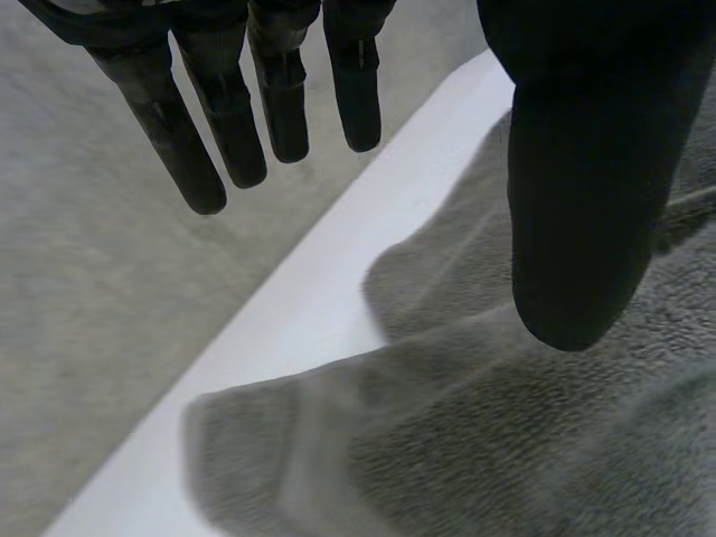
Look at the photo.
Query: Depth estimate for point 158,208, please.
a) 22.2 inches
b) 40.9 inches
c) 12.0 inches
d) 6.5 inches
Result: a
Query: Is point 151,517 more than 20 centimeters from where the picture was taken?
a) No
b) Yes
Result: b
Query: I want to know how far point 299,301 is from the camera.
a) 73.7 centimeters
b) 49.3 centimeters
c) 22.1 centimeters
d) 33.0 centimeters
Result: b
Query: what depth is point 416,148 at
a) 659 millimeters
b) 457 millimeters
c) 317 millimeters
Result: a
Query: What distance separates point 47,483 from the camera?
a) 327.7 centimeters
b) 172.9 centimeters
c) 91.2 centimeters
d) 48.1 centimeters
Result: d
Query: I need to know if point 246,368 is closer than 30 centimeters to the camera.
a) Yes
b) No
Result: b
